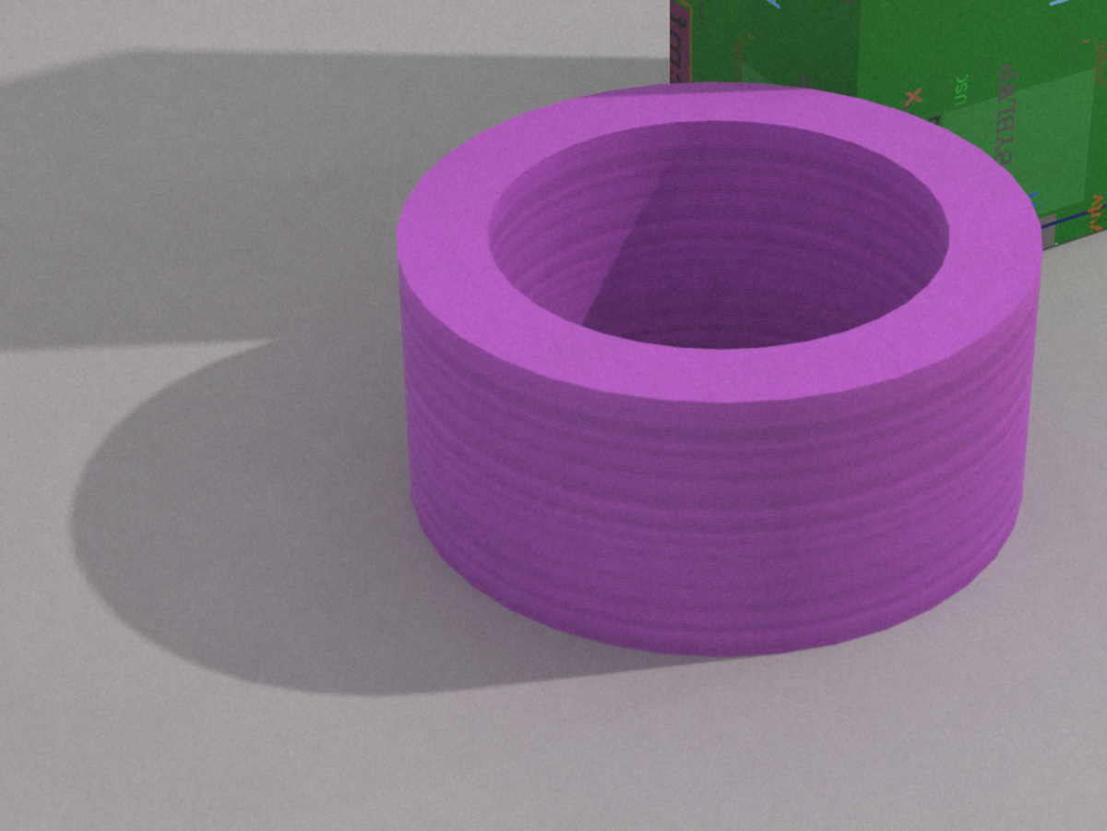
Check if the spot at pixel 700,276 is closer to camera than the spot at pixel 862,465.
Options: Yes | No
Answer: No
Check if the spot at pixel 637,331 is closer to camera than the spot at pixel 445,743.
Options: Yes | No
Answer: No
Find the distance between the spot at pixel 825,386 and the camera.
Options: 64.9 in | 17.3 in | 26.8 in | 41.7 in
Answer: 17.3 in
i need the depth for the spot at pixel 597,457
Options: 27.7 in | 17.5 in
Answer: 17.5 in
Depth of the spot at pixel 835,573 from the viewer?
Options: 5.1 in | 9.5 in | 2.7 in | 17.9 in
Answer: 17.9 in
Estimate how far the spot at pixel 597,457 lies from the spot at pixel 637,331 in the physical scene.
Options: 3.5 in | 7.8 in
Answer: 3.5 in
